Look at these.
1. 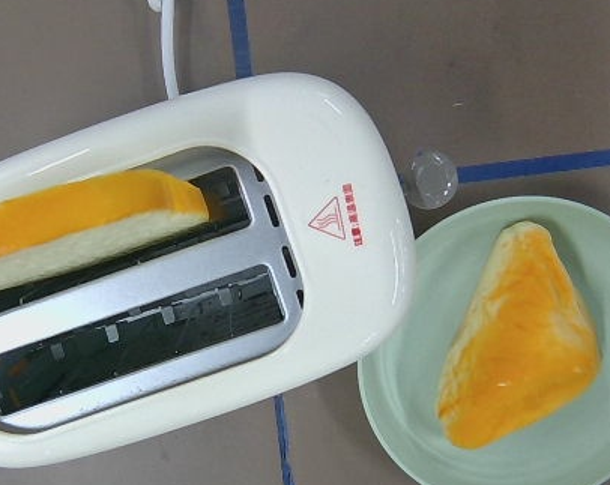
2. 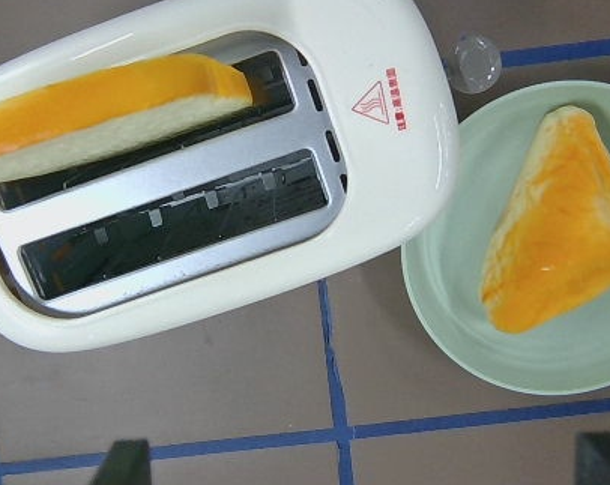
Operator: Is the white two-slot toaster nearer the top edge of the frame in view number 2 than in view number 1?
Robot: yes
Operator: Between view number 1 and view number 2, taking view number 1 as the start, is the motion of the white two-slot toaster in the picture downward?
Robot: no
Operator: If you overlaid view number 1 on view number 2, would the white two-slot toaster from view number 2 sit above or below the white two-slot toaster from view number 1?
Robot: above
